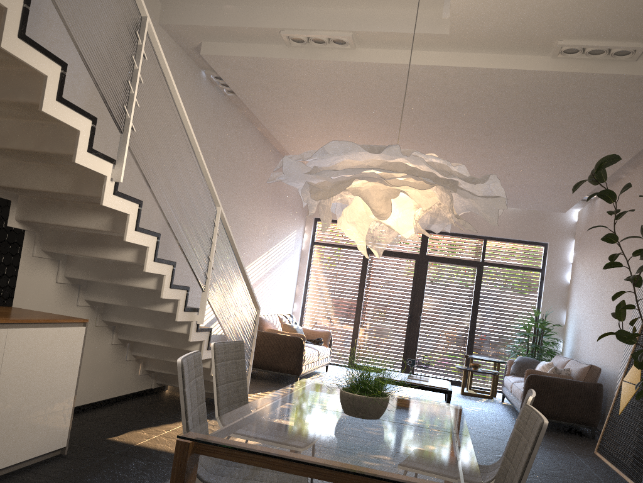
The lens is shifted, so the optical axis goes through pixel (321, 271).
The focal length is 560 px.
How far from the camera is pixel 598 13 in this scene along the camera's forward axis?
4.00 meters

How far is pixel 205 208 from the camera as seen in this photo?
4.42 m

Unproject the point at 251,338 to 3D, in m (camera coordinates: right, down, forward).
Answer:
(-0.75, 0.70, 5.95)

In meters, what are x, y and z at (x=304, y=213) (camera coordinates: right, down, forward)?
(-0.33, -1.18, 11.19)

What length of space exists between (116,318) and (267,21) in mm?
2921

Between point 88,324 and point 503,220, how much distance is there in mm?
8143

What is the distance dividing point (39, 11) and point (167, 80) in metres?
1.01

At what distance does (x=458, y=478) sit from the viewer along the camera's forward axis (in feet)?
5.90

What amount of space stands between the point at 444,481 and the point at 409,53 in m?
4.16

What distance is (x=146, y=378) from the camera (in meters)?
5.78

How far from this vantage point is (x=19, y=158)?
10.9ft

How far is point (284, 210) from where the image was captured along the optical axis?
9.82 metres

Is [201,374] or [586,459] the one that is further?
[586,459]

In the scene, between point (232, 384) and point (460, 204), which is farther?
point (232, 384)

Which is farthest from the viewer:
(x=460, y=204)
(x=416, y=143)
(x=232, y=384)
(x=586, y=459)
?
(x=416, y=143)

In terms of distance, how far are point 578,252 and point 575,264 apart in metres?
0.22

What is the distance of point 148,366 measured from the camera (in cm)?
566

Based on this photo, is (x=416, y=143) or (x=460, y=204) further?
(x=416, y=143)

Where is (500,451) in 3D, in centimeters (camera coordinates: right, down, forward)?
(178, 178, 554)

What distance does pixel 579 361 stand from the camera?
7.74 m

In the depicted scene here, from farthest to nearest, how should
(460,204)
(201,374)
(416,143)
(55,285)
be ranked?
(416,143)
(55,285)
(460,204)
(201,374)

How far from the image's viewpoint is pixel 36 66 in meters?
2.58

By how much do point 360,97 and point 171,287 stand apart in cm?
306
